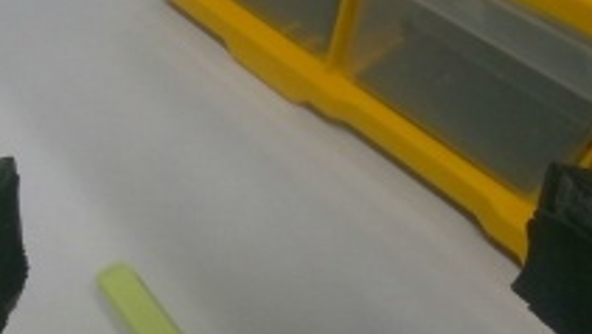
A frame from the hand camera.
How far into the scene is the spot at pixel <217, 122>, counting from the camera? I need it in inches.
It's about 13 in away.
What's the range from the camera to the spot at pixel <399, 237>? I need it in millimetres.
The spot at pixel <399, 237> sits about 286 mm away.
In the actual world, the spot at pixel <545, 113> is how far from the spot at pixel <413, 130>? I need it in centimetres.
Roughly 6 cm in a straight line.
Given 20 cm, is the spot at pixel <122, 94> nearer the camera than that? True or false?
false
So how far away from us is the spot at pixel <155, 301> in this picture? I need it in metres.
About 0.24 m from the camera.
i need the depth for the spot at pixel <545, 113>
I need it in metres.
Estimated at 0.25 m.
